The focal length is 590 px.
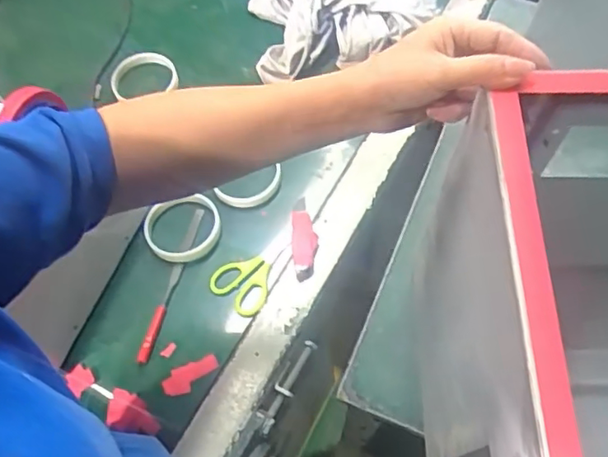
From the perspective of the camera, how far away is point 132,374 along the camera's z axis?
1.965 ft

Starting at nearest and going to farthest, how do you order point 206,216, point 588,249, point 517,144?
point 517,144 → point 588,249 → point 206,216

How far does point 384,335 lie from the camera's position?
596 millimetres

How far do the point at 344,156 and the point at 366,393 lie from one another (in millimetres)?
265

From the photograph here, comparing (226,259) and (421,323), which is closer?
(421,323)

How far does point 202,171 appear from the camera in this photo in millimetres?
418

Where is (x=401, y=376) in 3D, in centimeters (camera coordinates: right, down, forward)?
(9.5, 14.4, 57.7)

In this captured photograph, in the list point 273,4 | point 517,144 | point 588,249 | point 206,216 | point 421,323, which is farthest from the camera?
point 273,4

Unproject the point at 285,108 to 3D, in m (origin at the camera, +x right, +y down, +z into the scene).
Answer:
(-0.012, -0.078, 0.387)

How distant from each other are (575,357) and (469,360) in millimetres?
248

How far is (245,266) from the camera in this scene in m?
0.65

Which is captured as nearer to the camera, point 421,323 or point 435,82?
point 435,82

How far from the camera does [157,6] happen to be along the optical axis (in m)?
0.84

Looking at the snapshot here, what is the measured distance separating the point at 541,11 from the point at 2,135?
58.6 cm

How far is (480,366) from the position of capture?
369 millimetres

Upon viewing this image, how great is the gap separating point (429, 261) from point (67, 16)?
0.65 metres

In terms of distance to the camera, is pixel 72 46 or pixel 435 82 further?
pixel 72 46

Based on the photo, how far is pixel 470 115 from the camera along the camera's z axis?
397mm

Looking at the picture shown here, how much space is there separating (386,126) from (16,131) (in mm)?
233

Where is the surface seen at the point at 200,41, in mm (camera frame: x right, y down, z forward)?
(-143, -258, 821)

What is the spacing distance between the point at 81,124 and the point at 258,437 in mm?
342

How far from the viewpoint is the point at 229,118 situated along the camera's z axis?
0.40m

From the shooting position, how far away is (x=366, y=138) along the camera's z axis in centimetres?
67.0
